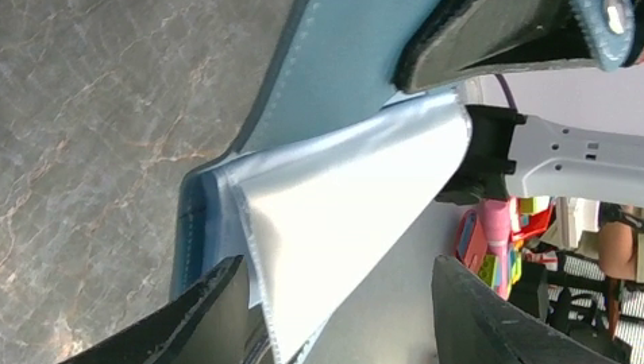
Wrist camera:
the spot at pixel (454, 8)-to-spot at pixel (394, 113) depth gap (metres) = 0.031
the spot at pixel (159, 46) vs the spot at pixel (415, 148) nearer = spot at pixel (415, 148)
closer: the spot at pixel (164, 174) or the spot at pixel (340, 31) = spot at pixel (340, 31)
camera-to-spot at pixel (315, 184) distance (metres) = 0.150
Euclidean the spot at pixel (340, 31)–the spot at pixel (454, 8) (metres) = 0.037
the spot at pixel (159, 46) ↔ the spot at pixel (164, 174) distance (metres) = 0.080
